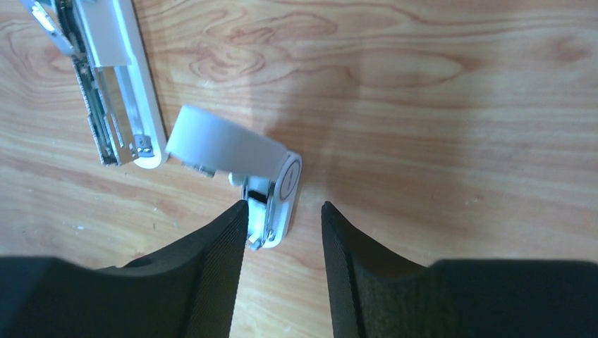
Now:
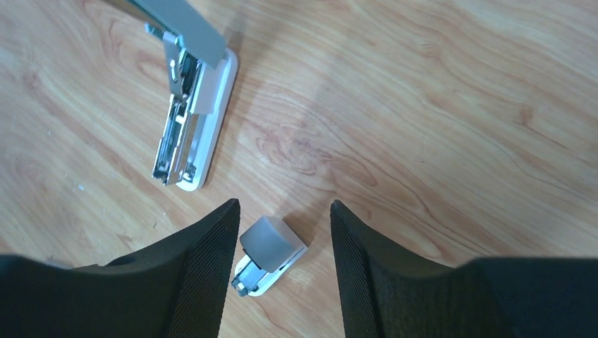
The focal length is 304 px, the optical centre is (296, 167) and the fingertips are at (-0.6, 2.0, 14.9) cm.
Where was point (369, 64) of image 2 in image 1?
out of view
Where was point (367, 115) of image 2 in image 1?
out of view
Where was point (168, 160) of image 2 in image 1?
[108, 138]
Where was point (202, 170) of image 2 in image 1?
[157, 137]
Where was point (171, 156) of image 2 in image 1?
[107, 130]
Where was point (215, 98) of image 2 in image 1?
[122, 42]
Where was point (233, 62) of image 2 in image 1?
out of view
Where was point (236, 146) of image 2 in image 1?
[176, 88]
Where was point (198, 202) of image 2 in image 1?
[176, 176]
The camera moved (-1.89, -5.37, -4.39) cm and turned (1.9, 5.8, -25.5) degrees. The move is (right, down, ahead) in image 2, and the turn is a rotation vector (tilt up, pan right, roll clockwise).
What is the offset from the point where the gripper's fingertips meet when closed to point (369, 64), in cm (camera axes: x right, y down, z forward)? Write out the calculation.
In image 1: out of view, so can't triangulate
Estimated depth ≈ 16.6 cm
Right of the camera = (x - centre x) * depth / focal length = (369 - 296) * 16.6 / 304 = 4.0 cm
Down from the camera = (y - centre y) * depth / focal length = (64 - 167) * 16.6 / 304 = -5.6 cm
From the fingertips = (right, down, depth) - fingertips = (4.0, -5.6, 16.6) - (-0.6, 2.0, 14.9) = (4.6, -7.6, 1.7) cm
Would the fingertips close on that exact spot? no
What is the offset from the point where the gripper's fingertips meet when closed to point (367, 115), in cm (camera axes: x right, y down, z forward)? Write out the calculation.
In image 1: out of view, so can't triangulate
Estimated depth ≈ 17.0 cm
Right of the camera = (x - centre x) * depth / focal length = (367 - 296) * 17.0 / 304 = 4.0 cm
Down from the camera = (y - centre y) * depth / focal length = (115 - 167) * 17.0 / 304 = -2.9 cm
From the fingertips = (right, down, depth) - fingertips = (4.0, -2.9, 17.0) - (-0.6, 2.0, 14.9) = (4.6, -4.9, 2.1) cm
Would the fingertips close on that exact spot? no
